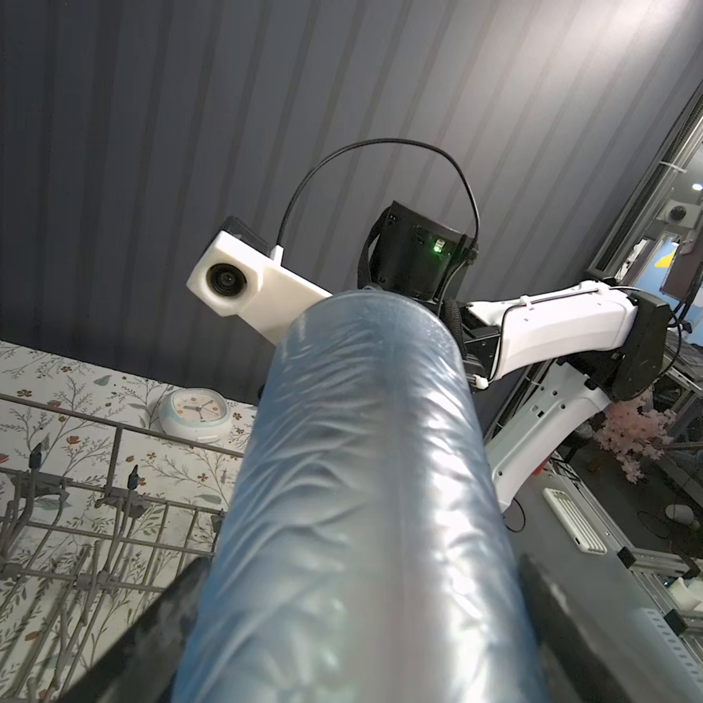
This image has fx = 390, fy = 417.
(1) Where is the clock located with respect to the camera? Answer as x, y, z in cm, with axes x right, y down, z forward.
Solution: (-26.0, 9.0, 61.0)
